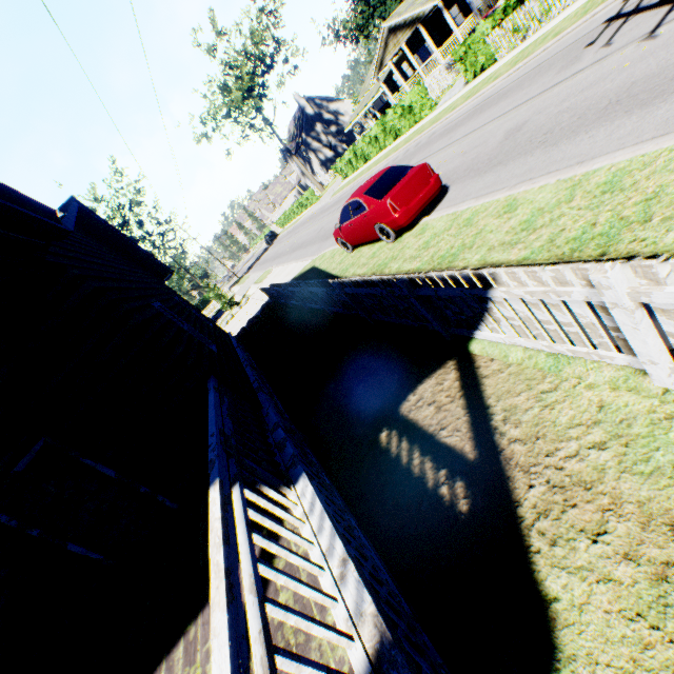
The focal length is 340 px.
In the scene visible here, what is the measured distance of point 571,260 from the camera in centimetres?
416

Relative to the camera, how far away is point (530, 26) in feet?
47.5

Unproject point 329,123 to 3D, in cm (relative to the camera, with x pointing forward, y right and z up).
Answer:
(5516, -129, 3490)

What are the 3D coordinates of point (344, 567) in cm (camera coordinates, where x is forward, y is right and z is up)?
(239, 6, -163)

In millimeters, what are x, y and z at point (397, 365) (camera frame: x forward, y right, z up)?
(5586, 1004, -480)

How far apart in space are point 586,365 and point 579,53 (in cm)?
1079

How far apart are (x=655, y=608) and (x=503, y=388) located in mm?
2061

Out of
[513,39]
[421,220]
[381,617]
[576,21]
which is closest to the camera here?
[381,617]

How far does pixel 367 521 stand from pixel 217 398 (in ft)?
7.75

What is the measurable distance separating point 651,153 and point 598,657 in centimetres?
552

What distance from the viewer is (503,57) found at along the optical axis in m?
16.0

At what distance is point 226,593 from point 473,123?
1515 centimetres

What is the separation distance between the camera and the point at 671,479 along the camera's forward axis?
2291mm

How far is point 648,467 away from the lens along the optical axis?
2.42m

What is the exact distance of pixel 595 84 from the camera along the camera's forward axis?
714 cm

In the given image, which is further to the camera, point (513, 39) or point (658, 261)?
point (513, 39)

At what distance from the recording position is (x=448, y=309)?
4320mm

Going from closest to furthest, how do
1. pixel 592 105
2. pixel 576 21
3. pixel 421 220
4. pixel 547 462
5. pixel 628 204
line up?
pixel 547 462
pixel 628 204
pixel 592 105
pixel 421 220
pixel 576 21

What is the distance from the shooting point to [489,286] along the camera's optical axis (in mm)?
3281

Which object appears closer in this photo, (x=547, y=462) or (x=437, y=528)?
(x=547, y=462)

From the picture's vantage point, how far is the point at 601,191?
459 centimetres

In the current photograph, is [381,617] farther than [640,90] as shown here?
No

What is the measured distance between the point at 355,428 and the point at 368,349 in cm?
190
